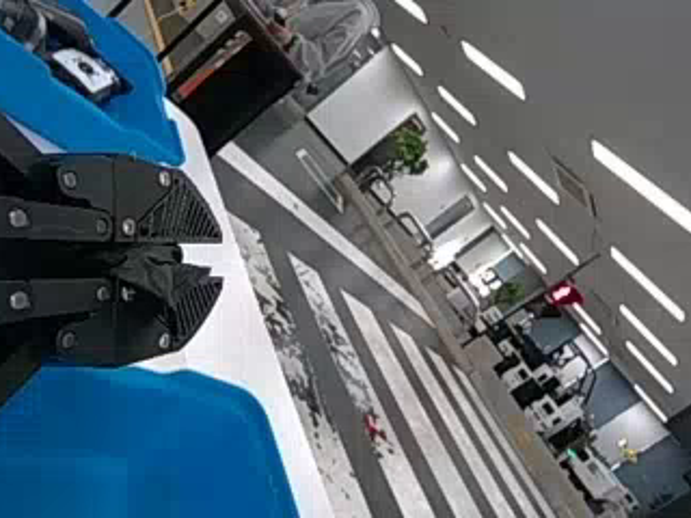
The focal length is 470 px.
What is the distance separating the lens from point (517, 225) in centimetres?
757.0

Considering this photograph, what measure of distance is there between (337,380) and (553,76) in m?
3.515

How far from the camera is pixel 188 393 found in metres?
0.312

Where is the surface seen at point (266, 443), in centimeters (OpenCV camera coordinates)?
(-5.5, 13.0, 33.3)

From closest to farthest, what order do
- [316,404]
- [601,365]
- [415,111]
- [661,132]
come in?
[316,404] → [661,132] → [415,111] → [601,365]

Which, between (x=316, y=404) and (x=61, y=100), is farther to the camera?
(x=316, y=404)

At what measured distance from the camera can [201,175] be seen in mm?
809

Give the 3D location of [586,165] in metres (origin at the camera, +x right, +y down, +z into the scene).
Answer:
(2.633, -1.028, 4.981)

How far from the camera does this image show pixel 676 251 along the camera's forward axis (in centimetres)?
442.4

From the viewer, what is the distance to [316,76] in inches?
92.82

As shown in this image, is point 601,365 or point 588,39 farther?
point 601,365

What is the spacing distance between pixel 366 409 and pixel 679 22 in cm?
283.7

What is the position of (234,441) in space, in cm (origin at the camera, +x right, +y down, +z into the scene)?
(-7.8, 12.9, 33.4)

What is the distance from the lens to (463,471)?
346.2 cm

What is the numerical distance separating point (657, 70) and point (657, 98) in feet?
0.837

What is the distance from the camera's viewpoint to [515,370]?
8572 millimetres

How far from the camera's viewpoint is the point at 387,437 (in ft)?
8.968

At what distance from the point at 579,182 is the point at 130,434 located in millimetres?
6061

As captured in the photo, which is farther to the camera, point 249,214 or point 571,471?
point 571,471

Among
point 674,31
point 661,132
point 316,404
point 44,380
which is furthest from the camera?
point 661,132

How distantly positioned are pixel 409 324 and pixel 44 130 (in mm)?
5211

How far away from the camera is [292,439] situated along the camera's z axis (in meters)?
0.500

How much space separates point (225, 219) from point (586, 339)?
9.503 meters
